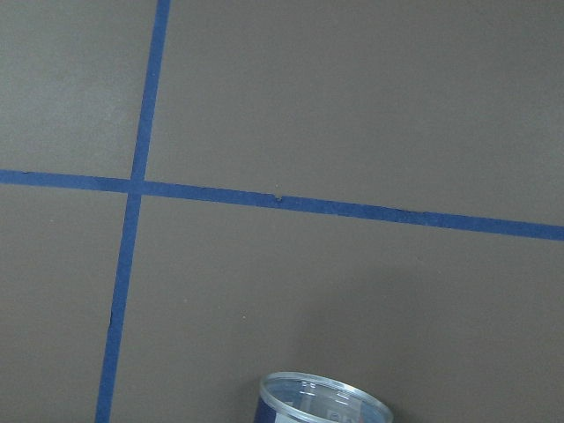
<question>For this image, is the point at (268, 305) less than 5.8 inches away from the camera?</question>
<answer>no</answer>
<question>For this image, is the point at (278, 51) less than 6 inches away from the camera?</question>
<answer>no</answer>
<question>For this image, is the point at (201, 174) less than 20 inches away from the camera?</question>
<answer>yes</answer>
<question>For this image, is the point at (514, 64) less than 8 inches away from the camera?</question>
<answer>no</answer>
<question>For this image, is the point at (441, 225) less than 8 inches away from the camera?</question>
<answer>no</answer>
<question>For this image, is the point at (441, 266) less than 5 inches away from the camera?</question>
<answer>no</answer>
